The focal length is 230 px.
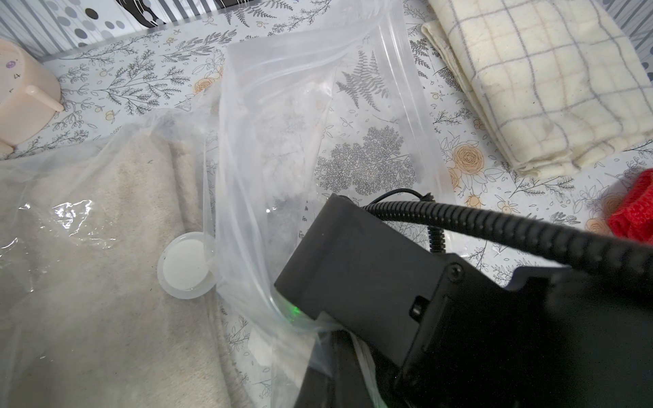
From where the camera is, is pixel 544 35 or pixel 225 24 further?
pixel 225 24

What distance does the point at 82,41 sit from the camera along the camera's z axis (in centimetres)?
33.9

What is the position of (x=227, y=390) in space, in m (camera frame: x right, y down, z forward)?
(-0.094, 0.160, 0.211)

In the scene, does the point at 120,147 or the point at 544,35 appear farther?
the point at 544,35

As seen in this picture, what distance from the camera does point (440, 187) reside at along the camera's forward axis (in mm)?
275

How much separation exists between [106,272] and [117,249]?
21 mm

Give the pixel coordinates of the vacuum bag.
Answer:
[275, 158]

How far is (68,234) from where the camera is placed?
227 mm

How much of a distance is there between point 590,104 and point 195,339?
1.605 ft

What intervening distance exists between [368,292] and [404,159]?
23.3 cm

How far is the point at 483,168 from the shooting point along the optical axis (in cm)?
28.4

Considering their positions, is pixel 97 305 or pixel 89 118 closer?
pixel 97 305

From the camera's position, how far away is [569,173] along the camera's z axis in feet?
0.889

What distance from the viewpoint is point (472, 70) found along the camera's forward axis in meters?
0.284

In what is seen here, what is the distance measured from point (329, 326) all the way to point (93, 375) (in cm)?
26.5

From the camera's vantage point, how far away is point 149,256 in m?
0.230

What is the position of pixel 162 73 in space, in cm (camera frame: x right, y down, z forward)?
(-22.7, -16.7, 31.1)

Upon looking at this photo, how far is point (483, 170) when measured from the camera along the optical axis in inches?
11.17
